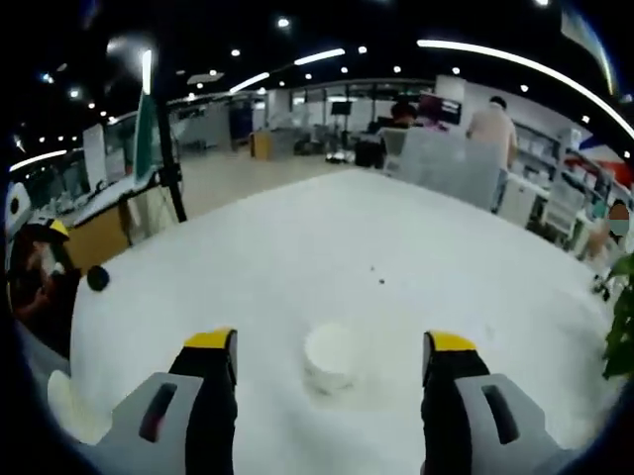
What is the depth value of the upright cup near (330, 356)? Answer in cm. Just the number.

14.3

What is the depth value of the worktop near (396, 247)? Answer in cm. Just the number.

41.4

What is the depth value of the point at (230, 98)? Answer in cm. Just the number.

431.3

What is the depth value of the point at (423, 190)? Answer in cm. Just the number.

76.2

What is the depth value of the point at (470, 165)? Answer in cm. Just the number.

65.3

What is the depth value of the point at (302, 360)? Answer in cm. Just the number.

21.3

